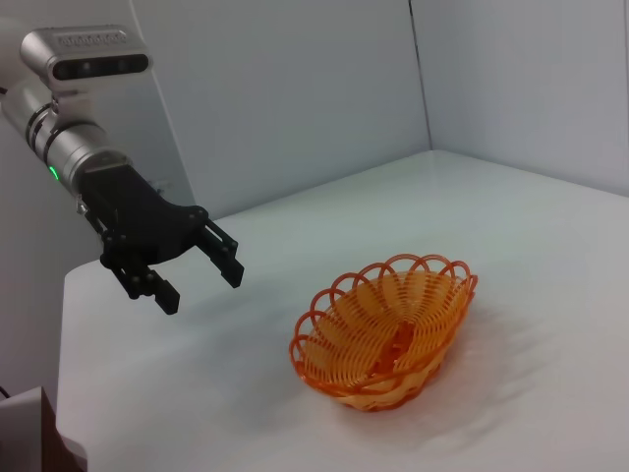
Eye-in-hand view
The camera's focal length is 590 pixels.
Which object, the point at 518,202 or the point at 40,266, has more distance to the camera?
Seen from the camera, of the point at 518,202 and the point at 40,266 the further one is the point at 40,266.
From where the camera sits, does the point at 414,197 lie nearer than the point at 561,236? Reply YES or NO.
NO
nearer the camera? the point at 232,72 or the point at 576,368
Weighing the point at 232,72 against the point at 576,368 for camera distance, the nearer is the point at 576,368.
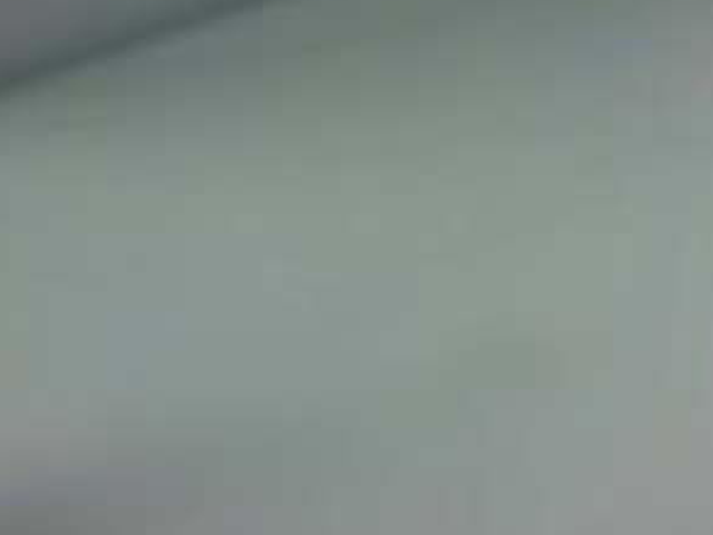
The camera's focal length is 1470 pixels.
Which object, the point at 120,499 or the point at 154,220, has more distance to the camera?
Seen from the camera, of the point at 120,499 and the point at 154,220 the further one is the point at 154,220.
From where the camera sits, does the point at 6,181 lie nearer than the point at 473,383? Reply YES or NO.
NO
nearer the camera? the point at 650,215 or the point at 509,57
Weighing the point at 650,215 against the point at 509,57 for camera distance, the nearer is the point at 650,215.
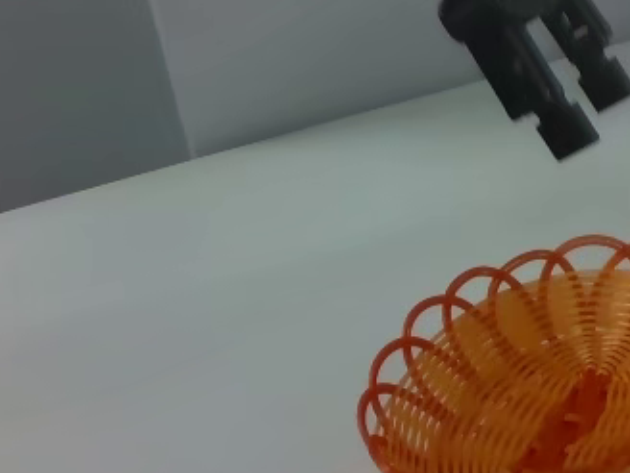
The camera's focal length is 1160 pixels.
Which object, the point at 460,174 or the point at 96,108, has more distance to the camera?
Seen from the camera, of the point at 460,174 and the point at 96,108 the further one is the point at 96,108.
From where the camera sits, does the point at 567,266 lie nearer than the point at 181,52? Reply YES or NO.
YES
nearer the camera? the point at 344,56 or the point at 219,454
Weighing the point at 344,56 against the point at 219,454 for camera distance, the nearer is the point at 219,454.
